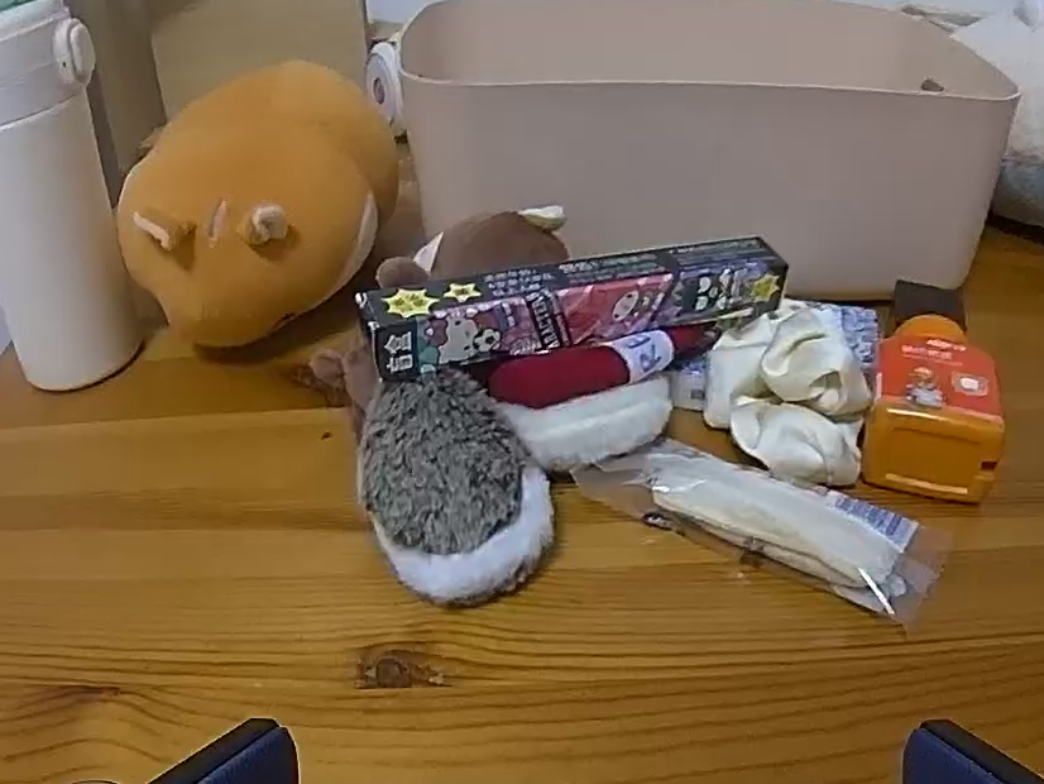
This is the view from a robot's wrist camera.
[request] Check whether the width of the grey hedgehog plush @ column 454, row 495 is under 7 cm. Return a boolean.
[reply] true
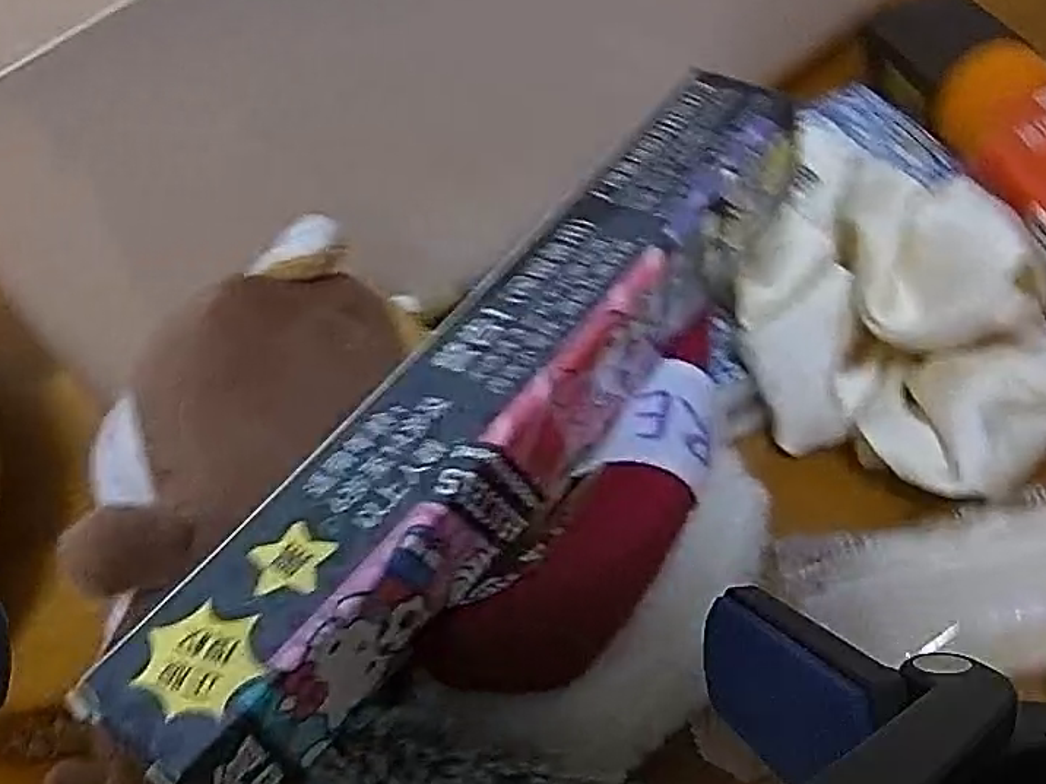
[request] Check whether the width of the long cartoon-printed box is under 2 cm. Return a boolean.
[reply] false
